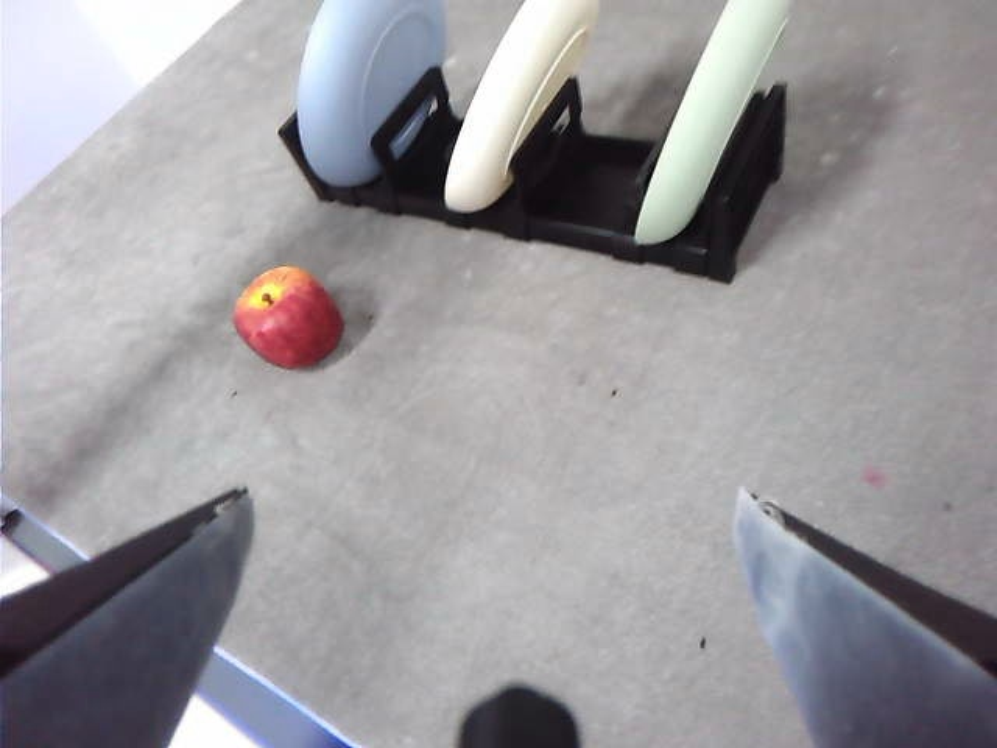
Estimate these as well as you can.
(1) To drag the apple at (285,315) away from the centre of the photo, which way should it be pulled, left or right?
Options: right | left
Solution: left
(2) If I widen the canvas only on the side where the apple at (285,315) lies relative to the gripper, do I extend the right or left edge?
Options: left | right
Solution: left
